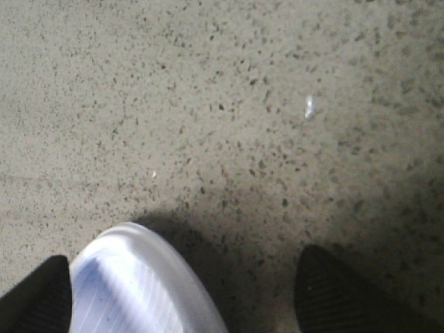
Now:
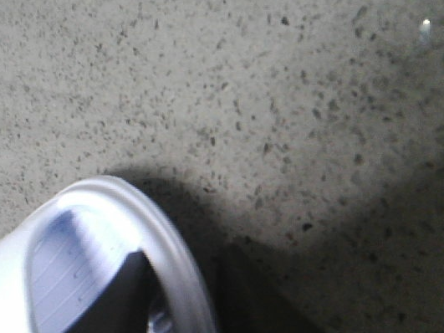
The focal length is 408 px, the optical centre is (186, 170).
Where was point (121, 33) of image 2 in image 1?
[113, 131]
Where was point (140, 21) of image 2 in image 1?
[126, 120]
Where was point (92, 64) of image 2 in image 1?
[95, 158]
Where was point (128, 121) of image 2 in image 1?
[126, 199]
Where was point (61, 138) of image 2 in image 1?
[78, 221]
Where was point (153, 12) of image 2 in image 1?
[133, 112]
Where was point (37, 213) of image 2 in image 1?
hidden
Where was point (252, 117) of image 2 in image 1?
[212, 182]
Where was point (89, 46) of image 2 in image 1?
[92, 144]
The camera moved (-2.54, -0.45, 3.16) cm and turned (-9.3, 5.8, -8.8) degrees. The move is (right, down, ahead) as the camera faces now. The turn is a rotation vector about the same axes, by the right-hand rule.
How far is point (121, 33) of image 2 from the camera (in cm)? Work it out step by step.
Same point in image 1: (113, 131)
Lens distortion: small
Without the rotation = (113, 131) rotated by (9.3, -5.8, 8.8) degrees = (79, 46)
Disparity in x = 79 - 121 = -42 px
Pixels from centre = 79 - 186 = -107 px
Depth = (focal length × move right - pixels from centre × move ahead) / disparity = (408 × (-2.54) - (-107) × 3.16) / (-42) = (-1036.32 - (-338.12)) / (-42) = -698.2 / (-42) = 16.6 cm
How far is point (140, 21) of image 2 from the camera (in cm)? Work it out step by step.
Same point in image 1: (126, 120)
Lens distortion: small
Without the rotation = (126, 120) rotated by (9.3, -5.8, 8.8) degrees = (94, 37)
Disparity in x = 94 - 140 = -46 px
Pixels from centre = 94 - 186 = -92 px
Depth = (focal length × move right - pixels from centre × move ahead) / disparity = (408 × (-2.54) - (-92) × 3.16) / (-46) = (-1036.32 - (-290.72)) / (-46) = -745.6 / (-46) = 16.2 cm
